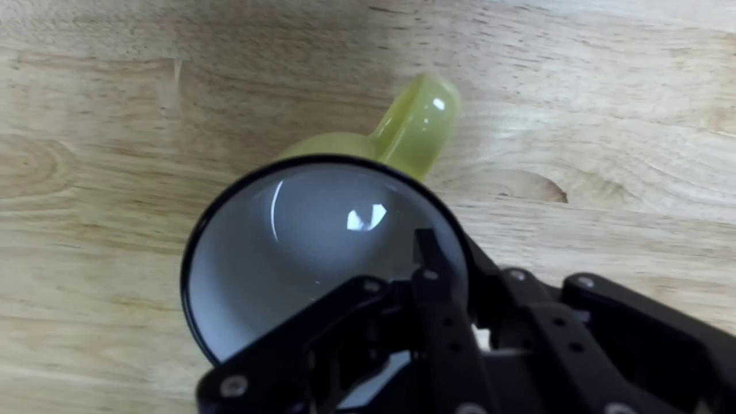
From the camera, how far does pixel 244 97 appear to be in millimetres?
230

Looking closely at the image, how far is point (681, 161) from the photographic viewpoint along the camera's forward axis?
240 mm

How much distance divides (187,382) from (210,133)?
0.156 metres

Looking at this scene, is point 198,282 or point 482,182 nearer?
point 198,282

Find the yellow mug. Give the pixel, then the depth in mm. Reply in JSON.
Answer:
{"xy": [322, 236], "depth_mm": 195}

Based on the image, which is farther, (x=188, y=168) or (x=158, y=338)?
(x=158, y=338)

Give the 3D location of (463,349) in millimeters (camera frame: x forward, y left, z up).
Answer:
(88, -20, -29)

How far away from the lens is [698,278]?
255 millimetres

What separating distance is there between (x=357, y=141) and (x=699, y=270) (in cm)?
21.9

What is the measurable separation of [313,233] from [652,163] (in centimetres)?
19.6

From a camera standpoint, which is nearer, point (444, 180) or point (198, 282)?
point (198, 282)

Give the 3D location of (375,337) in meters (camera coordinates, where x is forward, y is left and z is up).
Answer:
(0.120, -0.002, -0.037)

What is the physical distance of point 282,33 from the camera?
22.4 centimetres

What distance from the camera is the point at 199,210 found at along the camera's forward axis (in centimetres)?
24.2

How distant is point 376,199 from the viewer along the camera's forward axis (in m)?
0.191

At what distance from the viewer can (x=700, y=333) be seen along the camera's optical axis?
100mm

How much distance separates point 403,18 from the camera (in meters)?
0.223
